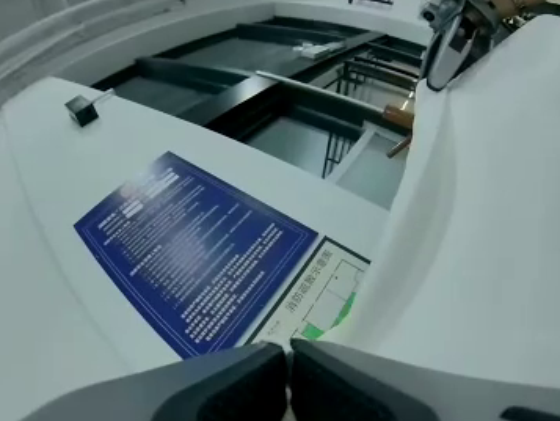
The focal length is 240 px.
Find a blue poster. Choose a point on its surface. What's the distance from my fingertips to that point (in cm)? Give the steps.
Where the fingertips would meet: pixel (301, 334), depth: about 11.0 cm
Blue poster: pixel (200, 247), depth: about 41.5 cm
Ahead = object depth - fingertip depth = 41.5 - 11.0 = 30.5 cm
Right of the fingertips: about -16.2 cm
Down from the fingertips: about -1.3 cm
Distance = sqrt(ahead^2 + right^2 + down^2) = sqrt(30.5^2 + (-16.2)^2 + (-1.3)^2) = 34.6 cm
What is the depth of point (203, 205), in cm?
47.2
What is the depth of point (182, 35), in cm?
239.7
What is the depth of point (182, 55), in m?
2.551
